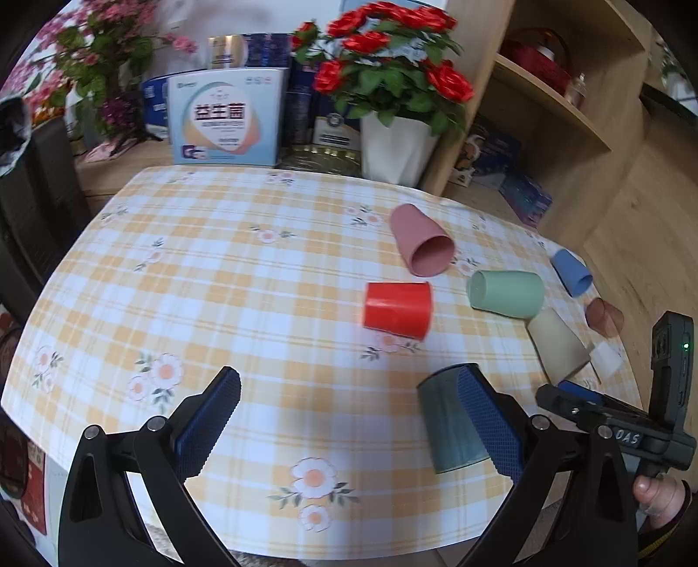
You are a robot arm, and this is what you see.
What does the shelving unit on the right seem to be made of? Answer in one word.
Wood
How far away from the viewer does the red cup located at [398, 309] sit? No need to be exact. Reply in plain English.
Somewhere near 26 cm.
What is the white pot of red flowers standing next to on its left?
It is standing next to some packaged boxes.
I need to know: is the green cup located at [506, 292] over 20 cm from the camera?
yes
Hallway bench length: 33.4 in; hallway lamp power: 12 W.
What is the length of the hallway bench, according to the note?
33.4 in
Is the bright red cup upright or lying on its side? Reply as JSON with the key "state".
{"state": "lying on its side"}
